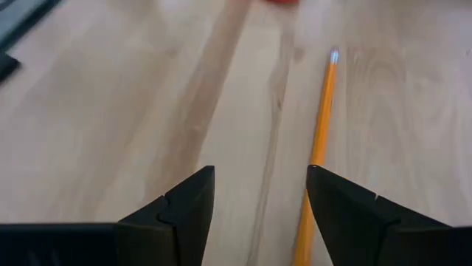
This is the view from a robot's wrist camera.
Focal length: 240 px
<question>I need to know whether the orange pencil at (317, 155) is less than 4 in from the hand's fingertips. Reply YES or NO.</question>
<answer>YES</answer>
